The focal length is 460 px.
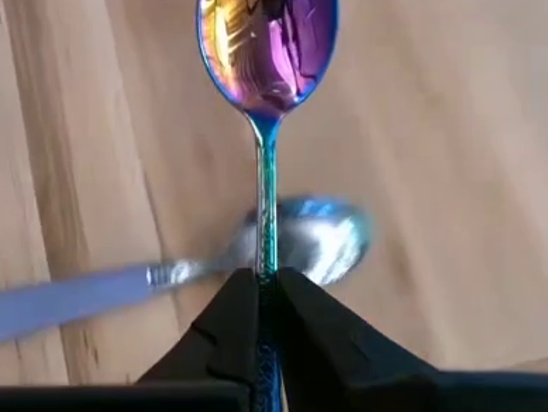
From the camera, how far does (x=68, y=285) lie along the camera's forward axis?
16.2 cm

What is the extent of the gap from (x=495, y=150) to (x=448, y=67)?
0.04m

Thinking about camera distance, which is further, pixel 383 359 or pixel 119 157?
pixel 119 157

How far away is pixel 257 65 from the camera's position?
10.9cm

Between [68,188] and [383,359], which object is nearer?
[383,359]

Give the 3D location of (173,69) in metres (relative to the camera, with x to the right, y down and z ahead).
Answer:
(-0.042, -0.056, 0.187)

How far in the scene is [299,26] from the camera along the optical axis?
0.11 m

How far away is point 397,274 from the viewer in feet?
0.57

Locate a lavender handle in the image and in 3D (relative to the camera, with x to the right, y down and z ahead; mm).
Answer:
[145,288], at (-47, 30, 163)

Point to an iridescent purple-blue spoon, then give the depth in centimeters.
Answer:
[266, 20], 10.8 centimeters

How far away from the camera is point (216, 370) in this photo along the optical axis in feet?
0.20

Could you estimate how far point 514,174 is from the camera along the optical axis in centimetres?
18.1

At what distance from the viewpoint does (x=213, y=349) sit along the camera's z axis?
6.6 cm

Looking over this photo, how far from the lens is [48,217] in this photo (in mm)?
173

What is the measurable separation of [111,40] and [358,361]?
0.17 meters

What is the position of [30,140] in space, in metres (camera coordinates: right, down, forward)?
(-0.101, -0.027, 0.180)

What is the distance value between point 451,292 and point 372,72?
0.09 meters

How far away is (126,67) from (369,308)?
0.447 ft

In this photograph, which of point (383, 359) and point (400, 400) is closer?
point (400, 400)
